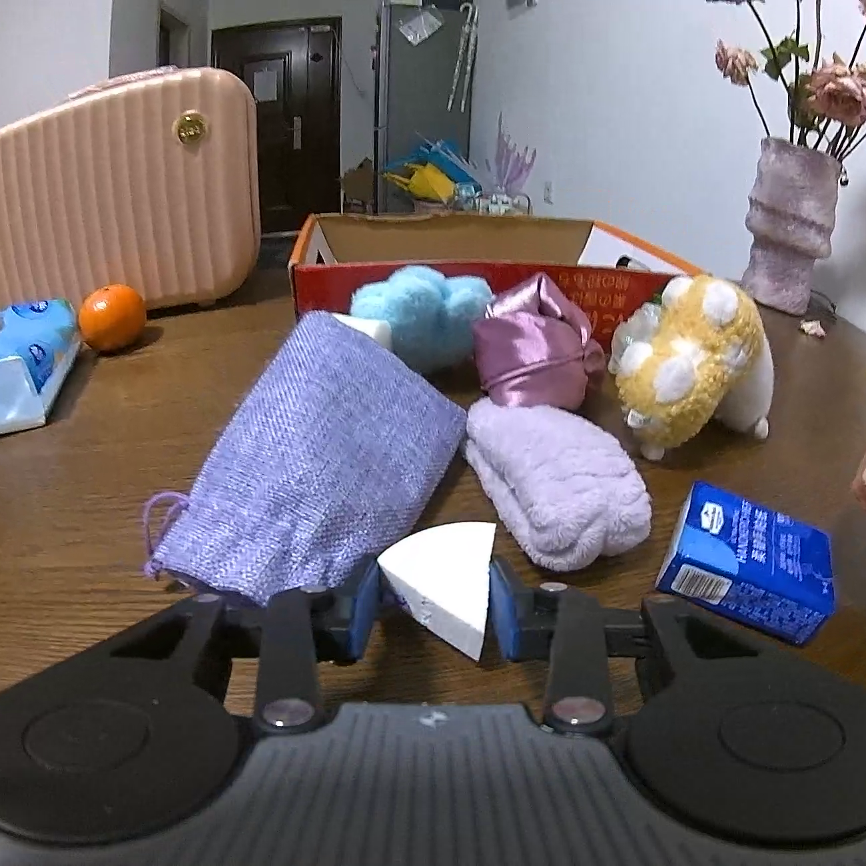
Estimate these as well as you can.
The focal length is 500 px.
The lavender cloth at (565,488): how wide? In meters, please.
Roughly 0.056 meters.
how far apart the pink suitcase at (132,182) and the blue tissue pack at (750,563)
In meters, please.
Roughly 0.508 meters.
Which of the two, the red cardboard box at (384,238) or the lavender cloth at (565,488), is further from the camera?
The red cardboard box.
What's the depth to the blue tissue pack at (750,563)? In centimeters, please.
Roughly 15.7 centimeters.
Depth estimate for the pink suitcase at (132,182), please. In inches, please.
Roughly 13.2 inches.
